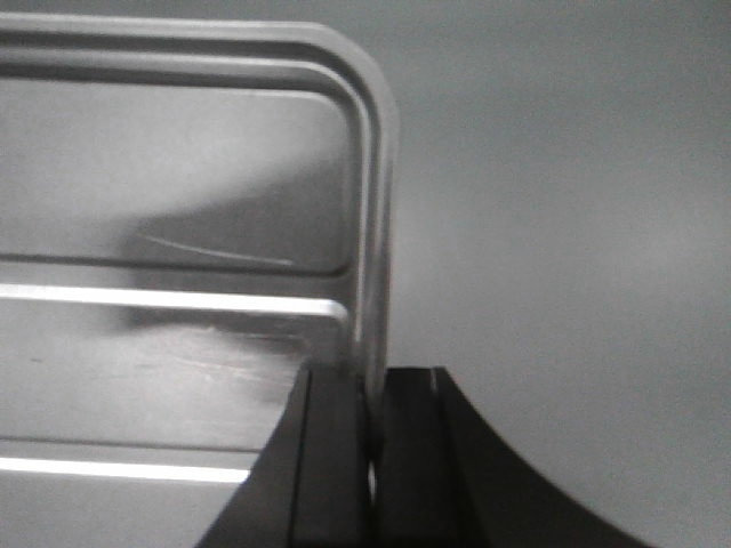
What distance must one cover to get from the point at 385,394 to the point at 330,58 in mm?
67

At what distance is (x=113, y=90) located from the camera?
12.3cm

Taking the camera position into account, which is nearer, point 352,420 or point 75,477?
point 352,420

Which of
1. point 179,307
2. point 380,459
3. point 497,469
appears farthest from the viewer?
point 179,307

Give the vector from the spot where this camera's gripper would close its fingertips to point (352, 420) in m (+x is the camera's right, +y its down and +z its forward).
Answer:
(-0.002, -0.005, -0.036)

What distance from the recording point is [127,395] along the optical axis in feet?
0.460

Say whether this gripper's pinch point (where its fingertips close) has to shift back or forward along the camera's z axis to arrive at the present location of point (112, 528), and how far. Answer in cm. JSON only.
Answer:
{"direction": "forward", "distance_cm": 3.8}

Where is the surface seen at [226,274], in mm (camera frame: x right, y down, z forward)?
(-31, 4, 129)

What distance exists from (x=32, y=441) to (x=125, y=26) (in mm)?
105

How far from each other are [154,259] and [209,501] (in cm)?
7.4

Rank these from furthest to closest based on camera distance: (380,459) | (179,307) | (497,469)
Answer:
(179,307) → (380,459) → (497,469)

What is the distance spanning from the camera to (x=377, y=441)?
0.370 ft

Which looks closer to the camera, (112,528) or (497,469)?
(497,469)

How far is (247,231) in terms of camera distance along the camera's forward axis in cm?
12.6

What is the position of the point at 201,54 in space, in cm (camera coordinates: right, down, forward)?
(-3.3, -4.1, 11.5)

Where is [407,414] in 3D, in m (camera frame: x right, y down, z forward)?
(0.007, 0.028, 0.099)

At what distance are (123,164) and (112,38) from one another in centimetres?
2.7

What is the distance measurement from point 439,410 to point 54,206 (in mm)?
96

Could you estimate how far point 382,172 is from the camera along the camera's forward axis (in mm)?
119

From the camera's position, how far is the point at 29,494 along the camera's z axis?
150 mm

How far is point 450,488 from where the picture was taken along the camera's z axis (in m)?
0.078

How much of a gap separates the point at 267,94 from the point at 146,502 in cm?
11.4

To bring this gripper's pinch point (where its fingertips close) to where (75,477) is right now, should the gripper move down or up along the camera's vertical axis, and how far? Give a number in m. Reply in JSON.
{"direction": "down", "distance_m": 0.028}

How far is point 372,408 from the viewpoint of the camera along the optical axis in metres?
0.114

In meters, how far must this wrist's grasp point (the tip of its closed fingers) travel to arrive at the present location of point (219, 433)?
0.047

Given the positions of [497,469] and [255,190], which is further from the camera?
[255,190]

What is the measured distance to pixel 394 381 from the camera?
10.7 centimetres
